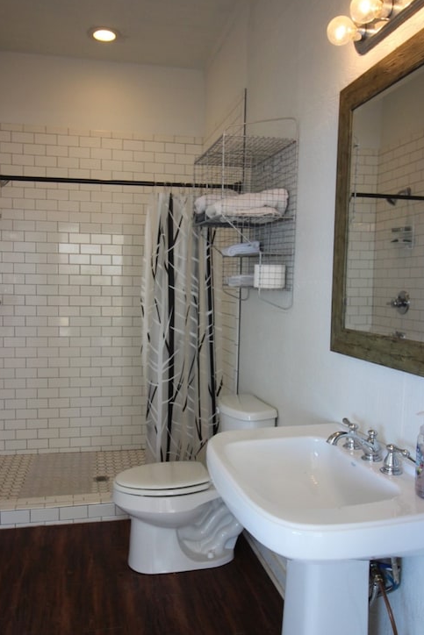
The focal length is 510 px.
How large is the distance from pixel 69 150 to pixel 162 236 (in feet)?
4.33

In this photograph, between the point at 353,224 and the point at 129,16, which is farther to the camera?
the point at 129,16

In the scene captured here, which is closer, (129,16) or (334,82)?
(334,82)

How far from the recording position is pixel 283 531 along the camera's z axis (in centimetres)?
105

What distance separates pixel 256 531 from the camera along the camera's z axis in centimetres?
112

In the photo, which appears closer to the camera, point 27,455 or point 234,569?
point 234,569

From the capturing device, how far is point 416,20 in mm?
1353

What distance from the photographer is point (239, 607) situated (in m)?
2.10

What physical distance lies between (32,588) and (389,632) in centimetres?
151

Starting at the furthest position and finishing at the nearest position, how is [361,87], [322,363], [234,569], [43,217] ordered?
[43,217]
[234,569]
[322,363]
[361,87]

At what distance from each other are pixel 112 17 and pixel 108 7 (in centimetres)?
10

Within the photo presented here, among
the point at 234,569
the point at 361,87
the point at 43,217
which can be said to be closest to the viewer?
the point at 361,87

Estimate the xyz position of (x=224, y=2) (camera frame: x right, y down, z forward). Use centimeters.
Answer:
(7, -174, 285)

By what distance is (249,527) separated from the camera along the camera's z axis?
1.15m

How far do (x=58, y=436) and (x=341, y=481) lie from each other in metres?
2.76

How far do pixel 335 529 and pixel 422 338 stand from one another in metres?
0.55

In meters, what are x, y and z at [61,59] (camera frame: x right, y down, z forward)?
(-1.05, -1.80, 3.54)

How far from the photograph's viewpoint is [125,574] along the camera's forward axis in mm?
2320

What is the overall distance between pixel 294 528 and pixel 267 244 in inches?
62.5

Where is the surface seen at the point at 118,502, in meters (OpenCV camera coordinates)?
(-0.42, 0.83, 2.26)

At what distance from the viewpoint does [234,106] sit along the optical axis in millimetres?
3033

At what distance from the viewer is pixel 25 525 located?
2742 millimetres

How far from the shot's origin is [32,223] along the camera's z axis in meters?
3.59
